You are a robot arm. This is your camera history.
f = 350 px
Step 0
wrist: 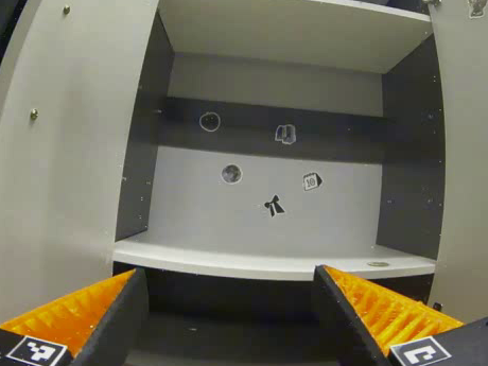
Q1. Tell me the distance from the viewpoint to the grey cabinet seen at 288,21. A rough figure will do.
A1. The estimated depth of the grey cabinet seen at 288,21 from the camera is 21 in.

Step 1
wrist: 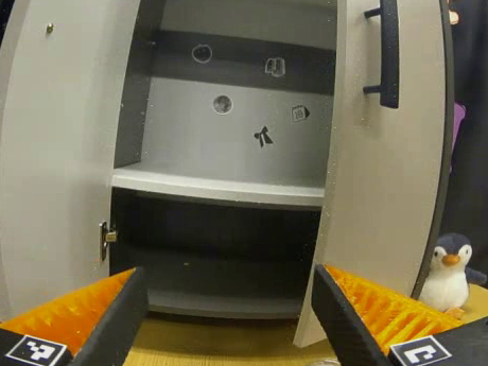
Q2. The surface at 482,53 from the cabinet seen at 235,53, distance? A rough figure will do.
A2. The estimated distance from the cabinet seen at 235,53 to the surface at 482,53 is 36 in.

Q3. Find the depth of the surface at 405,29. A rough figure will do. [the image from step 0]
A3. From the lens, the surface at 405,29 is about 20 in away.

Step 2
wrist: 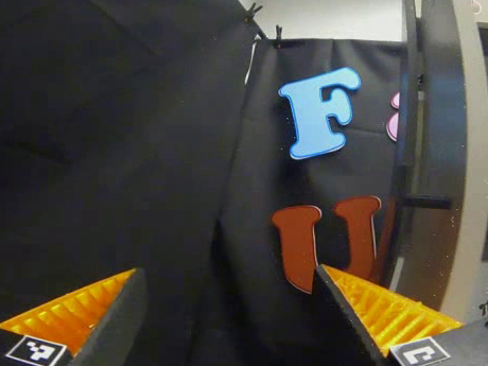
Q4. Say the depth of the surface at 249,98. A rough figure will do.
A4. The surface at 249,98 sits 43 in from the camera.

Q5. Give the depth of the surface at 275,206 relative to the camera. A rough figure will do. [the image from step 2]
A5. The z-distance from the camera to the surface at 275,206 is 38 in.

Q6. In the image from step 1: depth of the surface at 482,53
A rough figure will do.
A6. The camera sees the surface at 482,53 at a depth of 35 in.

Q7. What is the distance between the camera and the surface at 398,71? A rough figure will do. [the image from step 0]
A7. The depth at the surface at 398,71 is 25 in.

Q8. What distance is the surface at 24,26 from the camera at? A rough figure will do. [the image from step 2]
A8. The estimated depth of the surface at 24,26 from the camera is 17 in.

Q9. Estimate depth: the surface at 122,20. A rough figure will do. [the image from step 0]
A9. Relative to the camera, the surface at 122,20 sits at a depth of 13 in.

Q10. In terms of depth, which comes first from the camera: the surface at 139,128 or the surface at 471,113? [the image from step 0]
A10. In the depth comparison of the surface at 139,128 and the surface at 471,113, the closer one is the surface at 471,113.

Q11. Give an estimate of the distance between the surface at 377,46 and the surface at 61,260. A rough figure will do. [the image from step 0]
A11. A straight line from the surface at 377,46 to the surface at 61,260 would be 25 in long.

